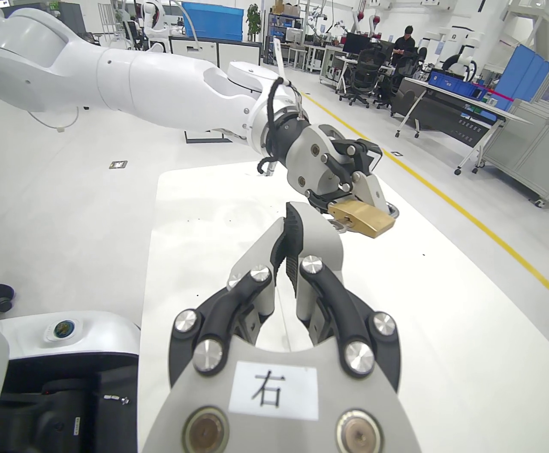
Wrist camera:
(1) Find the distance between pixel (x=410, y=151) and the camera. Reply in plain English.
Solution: From the lens, pixel (x=410, y=151) is about 2.63 metres away.
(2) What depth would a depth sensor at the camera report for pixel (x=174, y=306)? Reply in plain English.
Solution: The distance from the camera to pixel (x=174, y=306) is 0.30 metres.
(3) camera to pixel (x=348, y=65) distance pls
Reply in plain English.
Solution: Relative to the camera, pixel (x=348, y=65) sits at a depth of 4.02 metres.
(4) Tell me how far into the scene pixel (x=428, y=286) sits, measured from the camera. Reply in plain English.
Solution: The range from the camera to pixel (x=428, y=286) is 0.35 metres.
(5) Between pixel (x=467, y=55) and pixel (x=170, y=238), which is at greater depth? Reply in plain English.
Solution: Between pixel (x=467, y=55) and pixel (x=170, y=238), the more distant from the lens is pixel (x=467, y=55).
